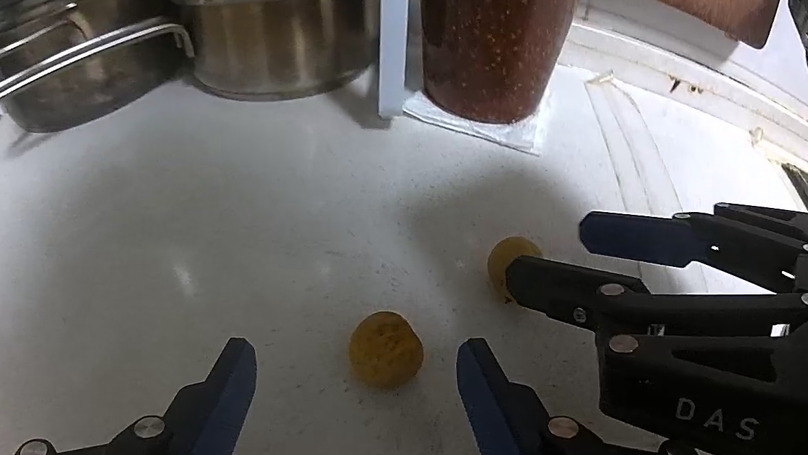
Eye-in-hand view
- The darker fruit at (387, 351) width? In m, please. Digits only.
= 0.027
